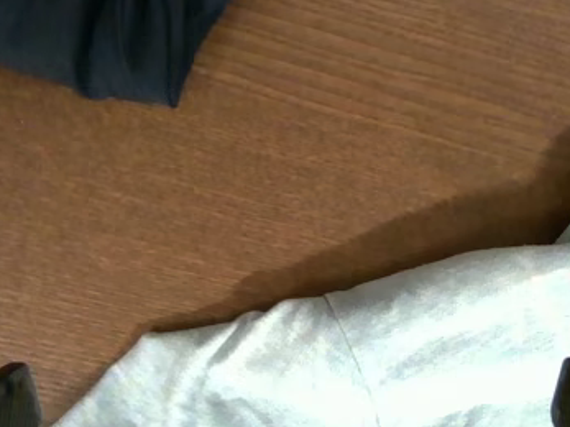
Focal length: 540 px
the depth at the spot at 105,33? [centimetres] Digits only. 20.0
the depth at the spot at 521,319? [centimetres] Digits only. 21.4
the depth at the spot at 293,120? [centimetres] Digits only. 22.9
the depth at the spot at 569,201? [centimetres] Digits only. 23.1
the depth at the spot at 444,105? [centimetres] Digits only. 23.2
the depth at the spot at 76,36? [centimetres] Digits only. 19.9
